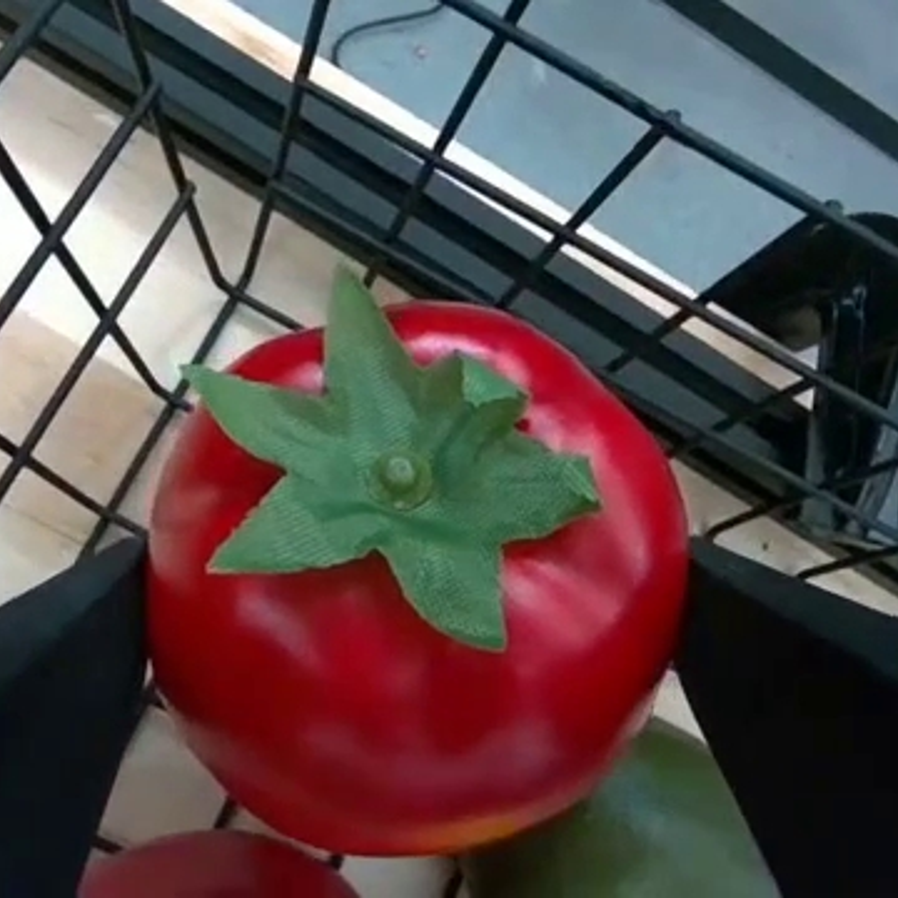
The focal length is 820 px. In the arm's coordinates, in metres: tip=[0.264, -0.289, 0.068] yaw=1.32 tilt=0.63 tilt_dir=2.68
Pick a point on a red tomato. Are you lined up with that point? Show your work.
Red tomato: pixel (415, 574)
Where the gripper would land if lowered straight down: (425, 581)
Offset right in the image: about -0.010 m
Offset up in the image: about -0.002 m
Image right, in the arm's axes = (cos(yaw), sin(yaw)) = (cos(1.32), sin(1.32)) = (0.248, 0.969)
Image up, in the arm's axes = (-sin(yaw), cos(yaw)) = (-0.969, 0.248)
Move = offset right * image right + offset up * image up = -0.010 * (0.248, 0.969) + (-0.002) * (-0.969, 0.248) = (-0.001, -0.010) m
Target = tip + move = (0.264, -0.289) + (-0.001, -0.010) = (0.263, -0.299) m
Length of the move = sqrt((-0.001)^2 + (-0.010)^2) = 0.010 m
Lined up (within 0.02 m)? 0.010 < 0.02, so yes
